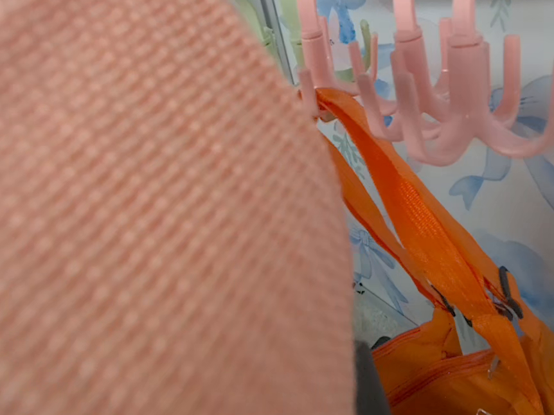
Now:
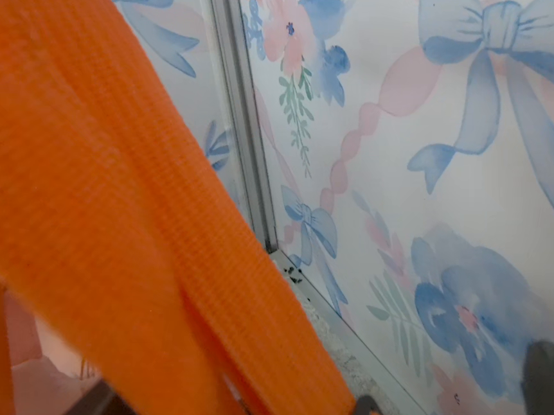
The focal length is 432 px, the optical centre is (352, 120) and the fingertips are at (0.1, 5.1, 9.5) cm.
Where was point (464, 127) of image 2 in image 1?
[488, 164]
